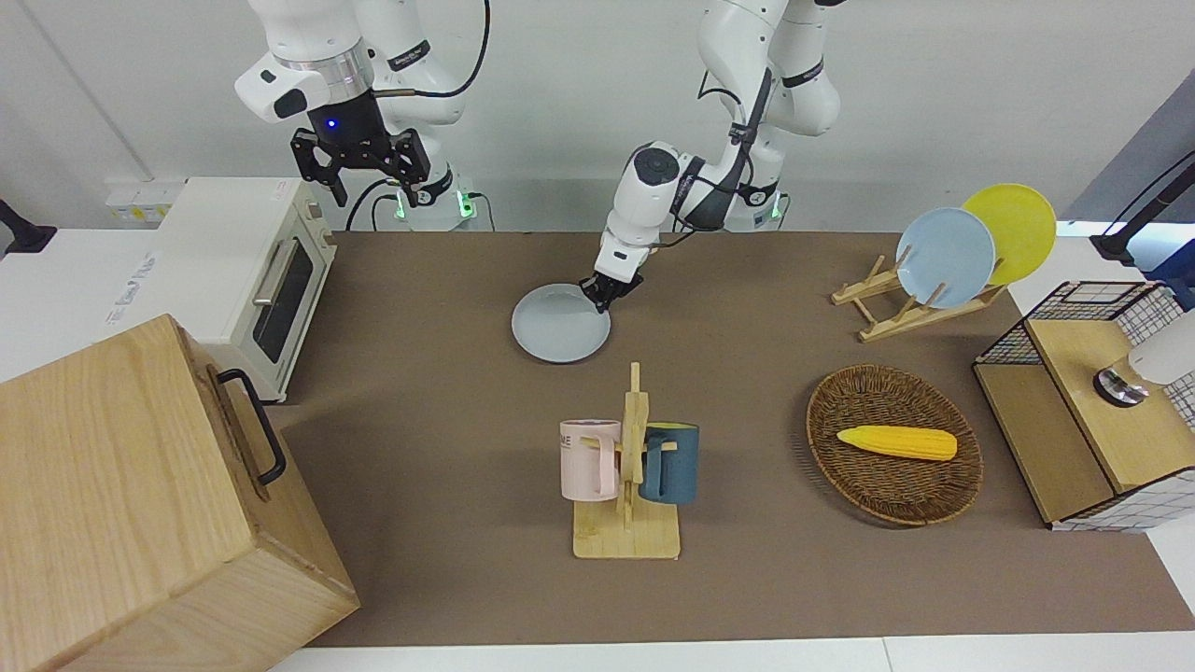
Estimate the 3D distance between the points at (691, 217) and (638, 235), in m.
0.097
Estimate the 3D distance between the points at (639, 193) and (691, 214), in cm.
12.2
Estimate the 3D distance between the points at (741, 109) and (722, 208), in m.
0.149
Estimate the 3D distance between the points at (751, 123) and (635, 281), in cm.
34.3
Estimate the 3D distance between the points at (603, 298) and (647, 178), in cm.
29.6
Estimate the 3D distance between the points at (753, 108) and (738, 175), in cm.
9.9
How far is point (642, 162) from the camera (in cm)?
84.1
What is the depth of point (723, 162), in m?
0.906
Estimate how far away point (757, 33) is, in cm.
82.9
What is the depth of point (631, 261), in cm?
92.6
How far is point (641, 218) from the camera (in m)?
0.876
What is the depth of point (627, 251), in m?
0.930
